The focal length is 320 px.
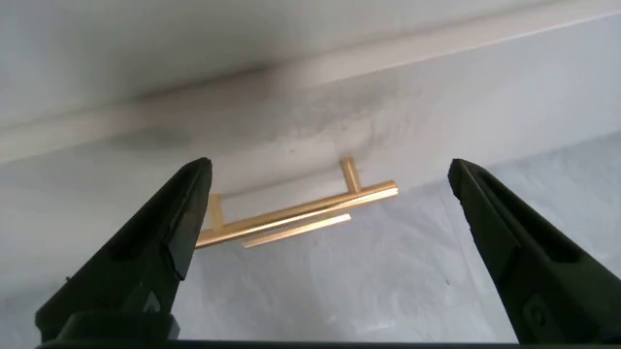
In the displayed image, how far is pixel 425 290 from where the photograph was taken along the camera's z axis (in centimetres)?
62.0

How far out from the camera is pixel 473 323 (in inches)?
23.95

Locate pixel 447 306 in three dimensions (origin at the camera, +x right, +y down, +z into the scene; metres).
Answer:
(0.276, 0.258, 0.615)

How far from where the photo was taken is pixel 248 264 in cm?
65.7

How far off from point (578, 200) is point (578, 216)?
35 millimetres

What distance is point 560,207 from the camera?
0.65 metres

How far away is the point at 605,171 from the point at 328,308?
65.3 centimetres

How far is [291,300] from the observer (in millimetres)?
624

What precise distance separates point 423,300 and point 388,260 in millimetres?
100

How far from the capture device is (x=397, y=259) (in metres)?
0.63

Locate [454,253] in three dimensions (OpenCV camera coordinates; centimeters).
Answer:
(29.7, 15.8, 63.1)

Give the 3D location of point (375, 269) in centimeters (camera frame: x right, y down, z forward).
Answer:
(13.6, 18.7, 62.7)

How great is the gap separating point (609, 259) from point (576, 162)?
202 millimetres

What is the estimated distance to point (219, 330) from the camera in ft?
2.07

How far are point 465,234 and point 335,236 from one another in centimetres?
26.3

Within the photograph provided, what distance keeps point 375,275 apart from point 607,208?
50.4 cm

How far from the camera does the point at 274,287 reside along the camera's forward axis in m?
0.64

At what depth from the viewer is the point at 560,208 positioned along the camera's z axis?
0.65 m
